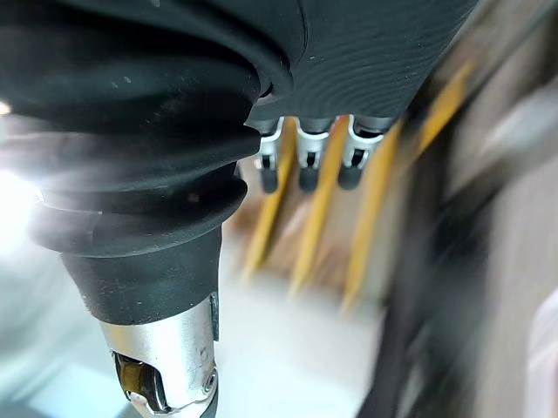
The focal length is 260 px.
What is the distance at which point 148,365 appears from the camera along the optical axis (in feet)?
0.466

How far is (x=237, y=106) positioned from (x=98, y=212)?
0.191ft

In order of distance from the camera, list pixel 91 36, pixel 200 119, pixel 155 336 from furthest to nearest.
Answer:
pixel 155 336, pixel 200 119, pixel 91 36

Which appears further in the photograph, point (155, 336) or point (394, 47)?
point (155, 336)

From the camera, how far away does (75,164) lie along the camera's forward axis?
68mm

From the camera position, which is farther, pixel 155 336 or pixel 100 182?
pixel 155 336

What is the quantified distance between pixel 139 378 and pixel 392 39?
0.187 metres

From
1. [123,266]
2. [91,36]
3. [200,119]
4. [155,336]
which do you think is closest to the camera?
[91,36]

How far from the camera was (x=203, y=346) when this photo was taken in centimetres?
17.6

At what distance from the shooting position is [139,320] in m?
0.148

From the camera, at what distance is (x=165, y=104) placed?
0.227 ft

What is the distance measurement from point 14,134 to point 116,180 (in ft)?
0.092

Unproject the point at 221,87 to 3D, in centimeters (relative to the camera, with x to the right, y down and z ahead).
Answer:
(-1.5, -3.8, 7.6)

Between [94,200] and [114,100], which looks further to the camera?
[94,200]

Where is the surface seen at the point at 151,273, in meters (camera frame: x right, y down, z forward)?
(-0.055, 0.024, 0.118)

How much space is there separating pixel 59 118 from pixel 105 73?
0.72 inches

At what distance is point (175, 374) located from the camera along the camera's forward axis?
0.471 ft

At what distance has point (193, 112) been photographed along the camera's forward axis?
0.075 m

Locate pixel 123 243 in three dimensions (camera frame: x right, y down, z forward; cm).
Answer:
(-4.9, 0.7, 8.6)

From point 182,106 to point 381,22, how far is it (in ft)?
0.207

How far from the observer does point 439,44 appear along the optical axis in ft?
0.295

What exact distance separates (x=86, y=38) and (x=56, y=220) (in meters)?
0.059

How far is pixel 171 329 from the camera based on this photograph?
0.167 metres
